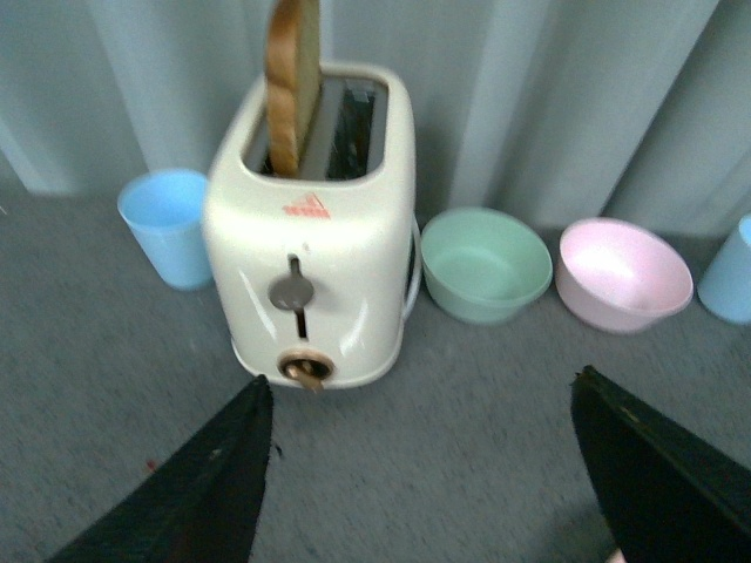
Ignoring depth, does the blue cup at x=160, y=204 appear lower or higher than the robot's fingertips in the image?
Higher

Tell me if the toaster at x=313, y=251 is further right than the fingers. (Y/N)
N

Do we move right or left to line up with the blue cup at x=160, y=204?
Left

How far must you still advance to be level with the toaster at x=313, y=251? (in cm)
About 15.6 cm

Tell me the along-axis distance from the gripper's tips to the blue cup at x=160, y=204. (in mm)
About 326 mm

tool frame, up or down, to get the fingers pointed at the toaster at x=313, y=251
Down

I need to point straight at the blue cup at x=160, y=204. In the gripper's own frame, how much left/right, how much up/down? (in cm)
Left: 20.3 cm, down: 7.5 cm

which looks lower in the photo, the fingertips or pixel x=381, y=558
Pixel x=381, y=558

